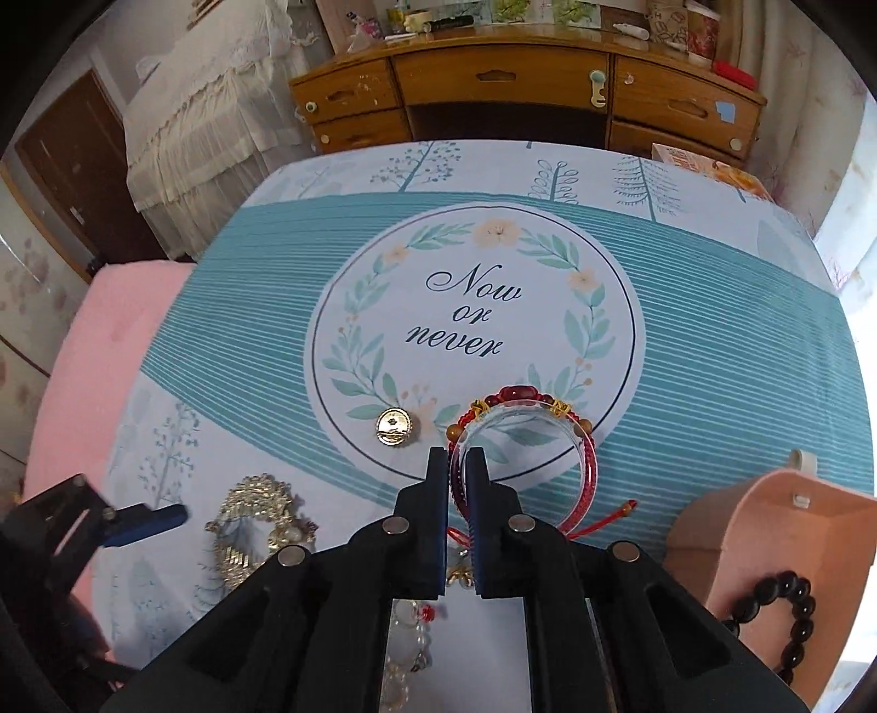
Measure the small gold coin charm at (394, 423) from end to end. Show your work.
Physical size ~ 1.9 cm
Endpoints: (394, 407), (394, 446)
Size in the image = 446 - 407 = 39 px
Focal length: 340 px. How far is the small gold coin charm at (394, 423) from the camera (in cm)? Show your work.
Depth = focal length * physical size / size in the image = 340 * 1.9 / 39 = 16.6 cm
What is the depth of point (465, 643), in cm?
11.2
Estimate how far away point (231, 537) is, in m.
0.148
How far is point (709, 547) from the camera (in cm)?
7.8
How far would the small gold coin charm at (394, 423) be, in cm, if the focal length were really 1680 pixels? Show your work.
Depth = focal length * physical size / size in the image = 1680 * 1.9 / 39 = 81.8 cm
